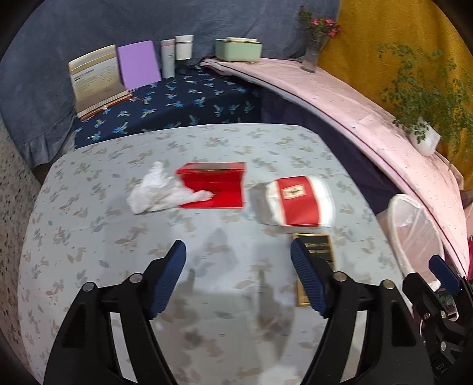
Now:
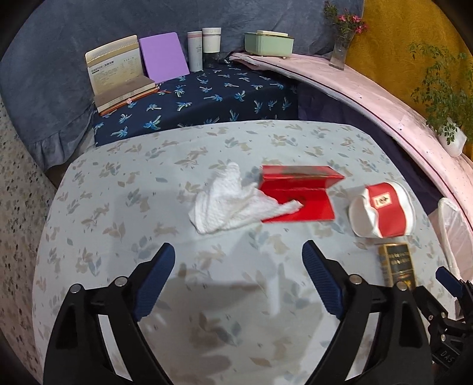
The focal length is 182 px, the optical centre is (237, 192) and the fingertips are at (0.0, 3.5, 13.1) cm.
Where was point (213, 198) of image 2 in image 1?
[142, 188]
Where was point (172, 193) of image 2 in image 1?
[122, 186]
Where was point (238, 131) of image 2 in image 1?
[180, 135]
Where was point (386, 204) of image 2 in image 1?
[297, 195]
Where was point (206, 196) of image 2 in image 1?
[138, 186]
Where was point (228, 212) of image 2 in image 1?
[152, 198]
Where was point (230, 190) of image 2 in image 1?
[154, 182]
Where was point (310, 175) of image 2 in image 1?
[212, 169]
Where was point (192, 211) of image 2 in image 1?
[129, 197]
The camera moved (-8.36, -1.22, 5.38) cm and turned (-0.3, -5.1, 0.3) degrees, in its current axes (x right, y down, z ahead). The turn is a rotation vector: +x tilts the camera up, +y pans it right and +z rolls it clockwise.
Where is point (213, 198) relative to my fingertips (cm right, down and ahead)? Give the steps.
Match in image 1: (142, 188)
Lens distortion: too large to triangulate
Depth by eye: about 17.6 cm
Right of the camera = (x - centre x) * depth / focal length = (213 - 237) * 17.6 / 182 = -2.3 cm
Down from the camera = (y - centre y) * depth / focal length = (198 - 192) * 17.6 / 182 = 0.6 cm
From the fingertips = (right, down, depth) - fingertips = (-2.3, 0.6, 17.6) - (0.0, 3.5, 13.1) = (-2.3, -2.9, 4.5) cm
Would closing now pinch that exact spot? no
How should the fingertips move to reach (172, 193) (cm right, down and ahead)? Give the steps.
Match in image 1: (122, 186)
Lens distortion: too large to triangulate
Depth by eye: about 21.2 cm
Right of the camera: about -7.9 cm
Down from the camera: about 0.2 cm
From the fingertips = (right, down, depth) - fingertips = (-7.9, 0.2, 21.2) - (0.0, 3.5, 13.1) = (-7.9, -3.3, 8.1) cm
Would closing now pinch that exact spot? no
